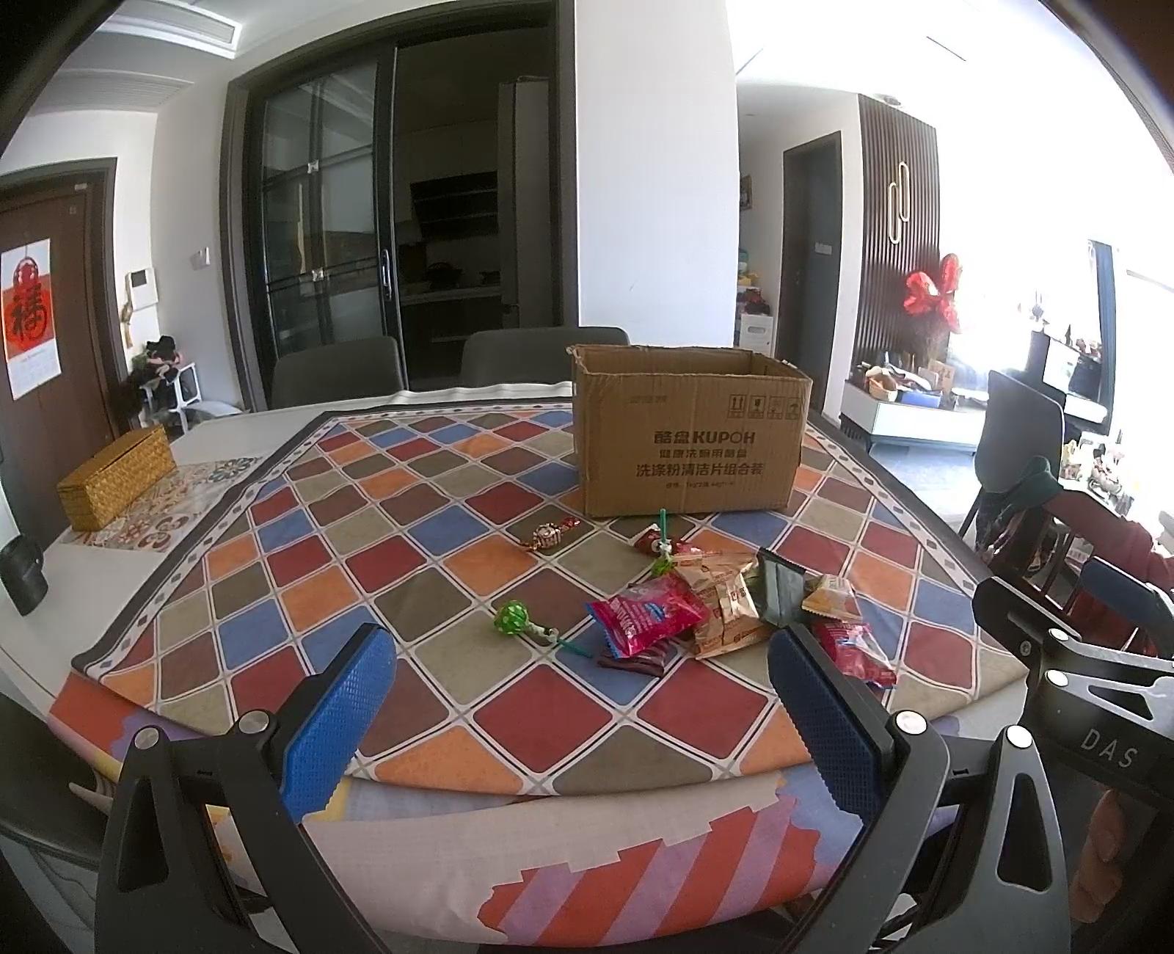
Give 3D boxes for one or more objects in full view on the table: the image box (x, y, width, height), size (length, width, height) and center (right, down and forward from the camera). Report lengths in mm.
pink snack packet: [587, 572, 122, 86]; [70, 47, 39]; [43, 102, 309] mm
brown snack packet: [674, 553, 98, 105]; [65, 60, 47]; [102, 93, 316] mm
green wrapped lollipop: [494, 600, 98, 58]; [67, 16, 23]; [-31, 109, 314] mm

